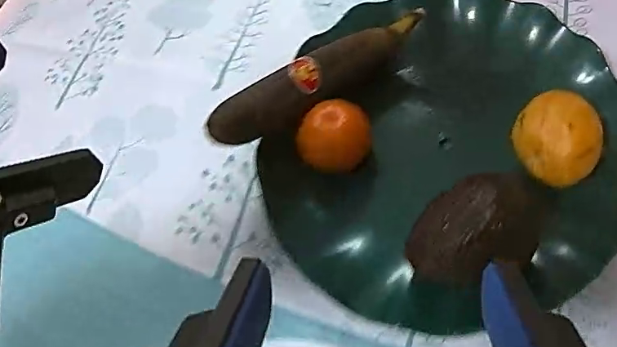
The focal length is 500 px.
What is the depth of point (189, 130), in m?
0.356
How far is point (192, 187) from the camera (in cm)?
33.3
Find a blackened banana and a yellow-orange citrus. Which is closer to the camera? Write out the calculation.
Blackened banana: pixel (316, 84), depth ≈ 30.6 cm
Yellow-orange citrus: pixel (557, 137), depth ≈ 26.3 cm
Comparison: 26.3 < 30.6
Answer: yellow-orange citrus
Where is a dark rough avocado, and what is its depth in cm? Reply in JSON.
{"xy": [468, 227], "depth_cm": 23.8}
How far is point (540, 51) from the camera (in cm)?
33.1
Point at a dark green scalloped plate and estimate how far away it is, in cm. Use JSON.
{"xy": [570, 68], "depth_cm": 31.8}
